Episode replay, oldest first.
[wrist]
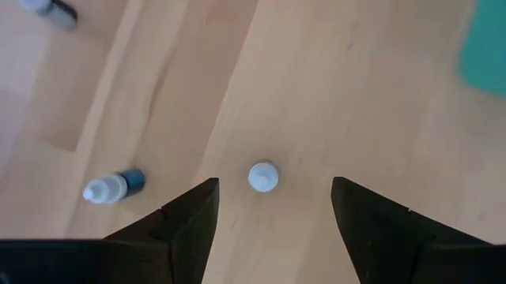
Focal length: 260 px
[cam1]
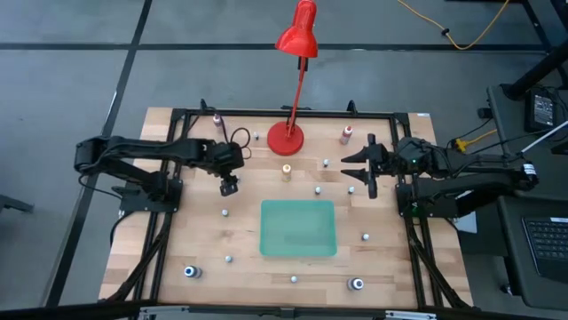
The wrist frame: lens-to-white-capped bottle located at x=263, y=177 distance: 6.3 inches
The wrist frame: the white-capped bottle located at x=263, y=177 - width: 0.8 inches
